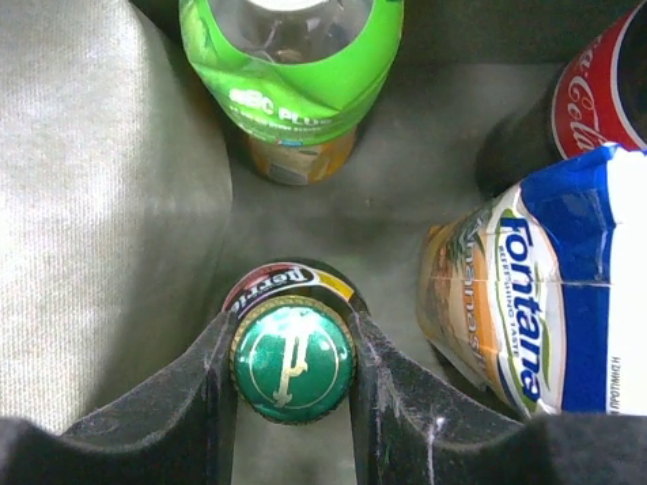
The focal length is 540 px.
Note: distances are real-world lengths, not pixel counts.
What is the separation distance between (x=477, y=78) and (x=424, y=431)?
0.291 m

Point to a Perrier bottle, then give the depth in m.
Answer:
(292, 360), 0.110 m

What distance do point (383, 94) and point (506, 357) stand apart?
21.3 centimetres

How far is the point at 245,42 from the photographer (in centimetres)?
13.5

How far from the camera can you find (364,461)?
0.111m

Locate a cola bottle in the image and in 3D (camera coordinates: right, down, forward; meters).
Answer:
(616, 82), at (0.092, -0.050, 0.173)

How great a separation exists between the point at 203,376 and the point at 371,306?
23.2 centimetres

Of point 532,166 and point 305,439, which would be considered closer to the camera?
point 532,166

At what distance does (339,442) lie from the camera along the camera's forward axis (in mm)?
321

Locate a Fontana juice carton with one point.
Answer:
(582, 292)

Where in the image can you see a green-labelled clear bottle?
(292,41)

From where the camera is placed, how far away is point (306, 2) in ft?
0.390

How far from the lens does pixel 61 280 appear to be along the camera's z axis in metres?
0.140

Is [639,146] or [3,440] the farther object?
[639,146]

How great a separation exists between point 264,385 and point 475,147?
10.03 inches

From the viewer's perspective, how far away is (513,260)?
143 mm

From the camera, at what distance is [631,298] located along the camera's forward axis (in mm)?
101

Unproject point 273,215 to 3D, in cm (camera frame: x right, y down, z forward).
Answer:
(-3.0, -1.6, 32.2)

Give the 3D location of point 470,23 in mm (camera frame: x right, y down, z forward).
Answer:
(71, -106, 265)

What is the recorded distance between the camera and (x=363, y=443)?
113 mm
